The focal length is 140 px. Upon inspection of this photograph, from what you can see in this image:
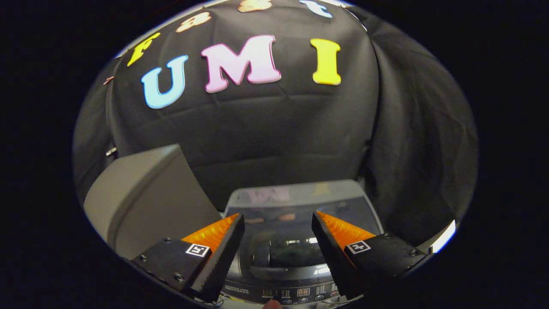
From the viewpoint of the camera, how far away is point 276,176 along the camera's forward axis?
781 mm

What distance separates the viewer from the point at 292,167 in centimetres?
75.7

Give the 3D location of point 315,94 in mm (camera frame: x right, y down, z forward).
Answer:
(179, -352, 568)

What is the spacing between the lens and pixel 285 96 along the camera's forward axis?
1.858ft

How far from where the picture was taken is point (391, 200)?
564 millimetres

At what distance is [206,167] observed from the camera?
70.9 cm

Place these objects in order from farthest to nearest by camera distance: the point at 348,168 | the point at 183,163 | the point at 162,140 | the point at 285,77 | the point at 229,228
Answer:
the point at 348,168 > the point at 162,140 > the point at 285,77 > the point at 183,163 > the point at 229,228

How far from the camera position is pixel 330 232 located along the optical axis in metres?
0.101

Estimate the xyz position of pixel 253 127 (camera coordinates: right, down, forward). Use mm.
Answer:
(-111, -174, 628)

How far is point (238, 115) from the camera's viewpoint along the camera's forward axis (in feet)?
1.939

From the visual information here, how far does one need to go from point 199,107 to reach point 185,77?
0.208 meters

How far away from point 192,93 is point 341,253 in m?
0.761

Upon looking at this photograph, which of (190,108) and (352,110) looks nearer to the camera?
(190,108)

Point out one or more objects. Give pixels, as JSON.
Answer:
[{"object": "washing machine", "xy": [296, 223]}]

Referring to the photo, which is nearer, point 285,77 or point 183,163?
point 183,163

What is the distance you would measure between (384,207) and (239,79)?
109.1cm

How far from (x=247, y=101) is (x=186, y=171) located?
46.7 centimetres

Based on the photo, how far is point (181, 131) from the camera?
0.588 meters
